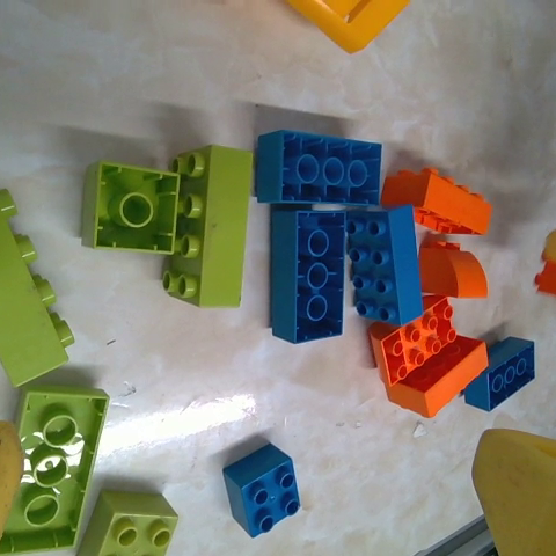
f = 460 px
the small blue brick at (261, 481) relative to gripper (centimetres; use signs: + is right and up and forward)	(1, -12, 9)
EE-frame vertical error the green brick at (130, 524) (centimetres; positive means up)	-10
fingertip advance needed to reach the lime green lego at (29, 336) (centimetres)	6
